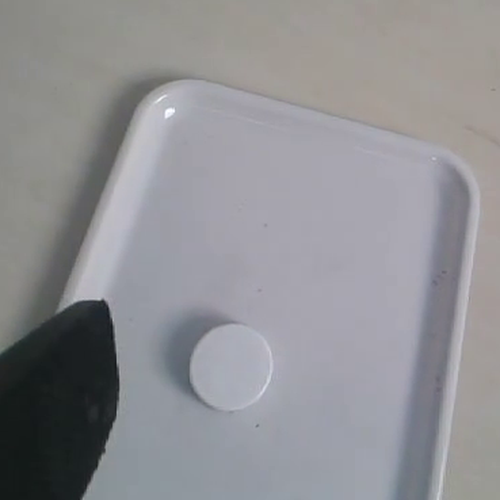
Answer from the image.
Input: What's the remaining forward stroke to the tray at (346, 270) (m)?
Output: 0.206 m more.
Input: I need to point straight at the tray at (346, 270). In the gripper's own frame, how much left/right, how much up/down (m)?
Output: You'd move 0.008 m to the right and 0.101 m down.
